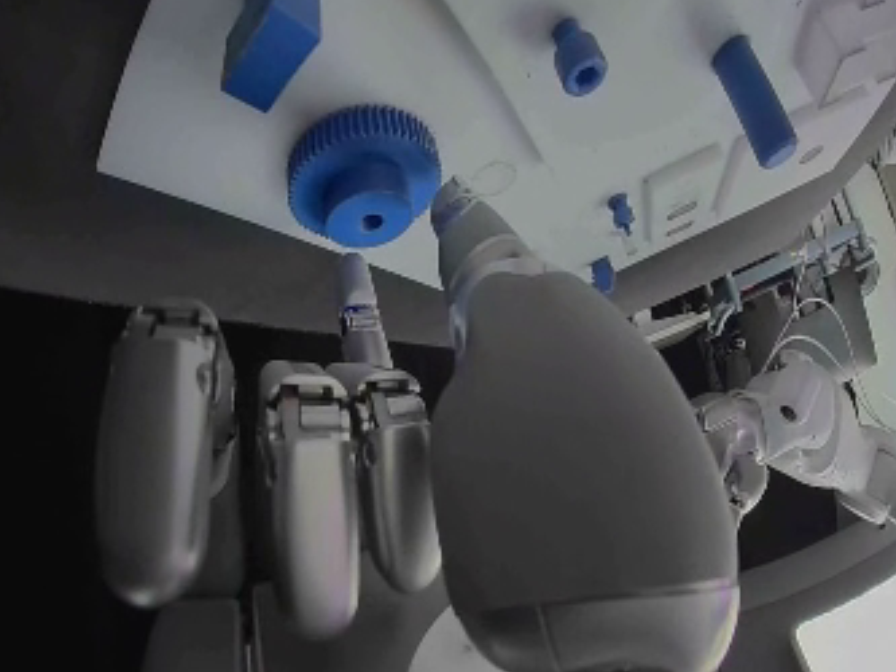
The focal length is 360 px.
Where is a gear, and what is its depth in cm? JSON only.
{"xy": [364, 170], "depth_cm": 11.7}
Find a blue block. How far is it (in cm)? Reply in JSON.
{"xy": [273, 25], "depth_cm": 5.5}
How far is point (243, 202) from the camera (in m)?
0.132
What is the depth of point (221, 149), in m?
0.106
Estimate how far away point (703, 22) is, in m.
0.080
